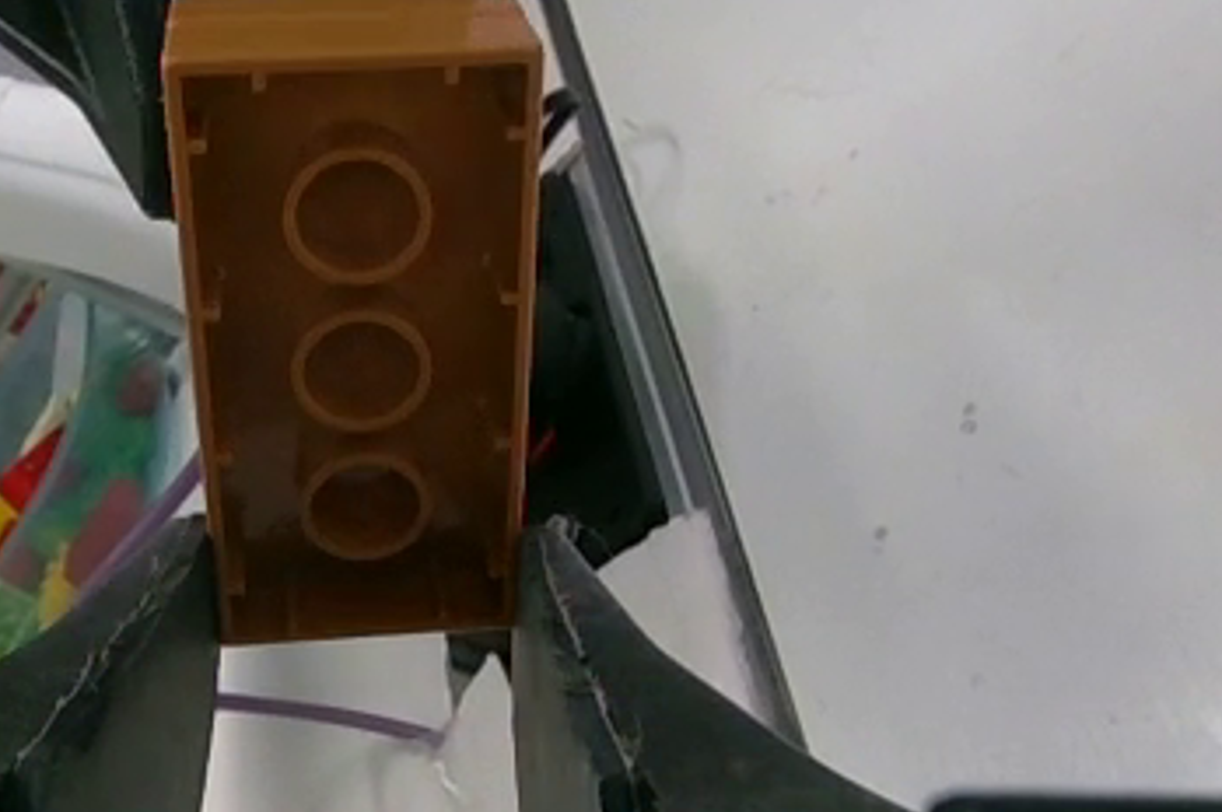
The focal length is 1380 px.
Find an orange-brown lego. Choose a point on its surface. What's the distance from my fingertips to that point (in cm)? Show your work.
Where the fingertips would meet: pixel (366, 552), depth ~ 14.9 cm
Orange-brown lego: pixel (355, 127), depth ~ 11.8 cm
Forward = object depth - fingertip depth = 11.8 - 14.9 = -3.1 cm
Right of the fingertips ~ 0.0 cm
Down from the fingertips ~ -4.0 cm
Distance = sqrt(forward**2 + right**2 + down**2) = sqrt((-3.1)**2 + 0.0**2 + (-4.0)**2) = 5.1 cm
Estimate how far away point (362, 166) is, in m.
0.120
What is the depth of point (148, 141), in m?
0.134
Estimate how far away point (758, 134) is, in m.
0.510
